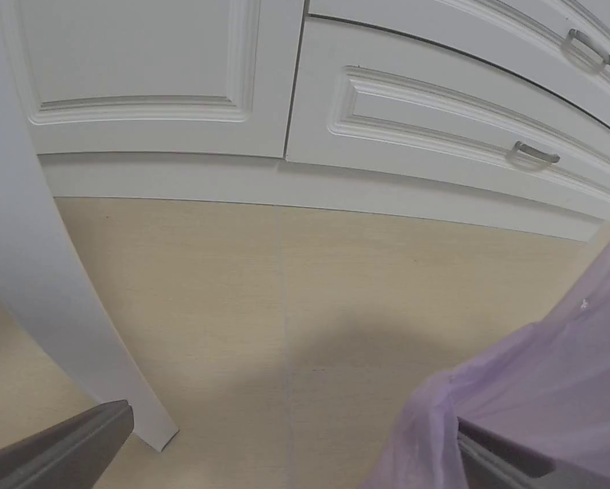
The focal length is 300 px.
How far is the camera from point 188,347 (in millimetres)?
267

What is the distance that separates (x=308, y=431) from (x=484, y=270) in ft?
1.208

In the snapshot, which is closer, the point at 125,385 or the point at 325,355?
the point at 125,385

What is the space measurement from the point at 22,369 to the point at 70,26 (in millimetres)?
377

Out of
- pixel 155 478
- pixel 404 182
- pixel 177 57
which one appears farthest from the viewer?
pixel 404 182

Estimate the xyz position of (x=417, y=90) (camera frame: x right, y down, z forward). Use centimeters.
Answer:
(14.4, -19.2, 34.5)

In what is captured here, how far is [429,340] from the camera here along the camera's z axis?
12.95 inches

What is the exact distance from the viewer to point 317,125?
1.198 feet

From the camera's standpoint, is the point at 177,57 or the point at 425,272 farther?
the point at 425,272

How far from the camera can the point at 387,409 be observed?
26.1 centimetres

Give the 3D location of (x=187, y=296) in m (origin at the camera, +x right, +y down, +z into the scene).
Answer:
(-0.129, 0.057, 0.309)

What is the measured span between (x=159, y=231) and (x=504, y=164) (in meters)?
0.533

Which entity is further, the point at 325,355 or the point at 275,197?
the point at 275,197

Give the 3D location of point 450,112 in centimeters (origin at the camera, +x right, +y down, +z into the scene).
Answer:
(19.5, -17.4, 36.5)

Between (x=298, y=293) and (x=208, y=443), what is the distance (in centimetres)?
18.7

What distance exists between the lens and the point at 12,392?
0.180m

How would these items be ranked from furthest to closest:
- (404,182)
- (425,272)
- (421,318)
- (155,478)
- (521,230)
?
(521,230), (404,182), (425,272), (421,318), (155,478)

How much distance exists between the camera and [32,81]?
25.1 centimetres

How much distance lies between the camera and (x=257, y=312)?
0.313 meters

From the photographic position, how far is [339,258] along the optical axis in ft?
1.305

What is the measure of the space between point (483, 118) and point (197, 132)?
0.388 metres

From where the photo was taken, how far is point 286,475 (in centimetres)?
20.2

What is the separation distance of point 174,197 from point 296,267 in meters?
0.215
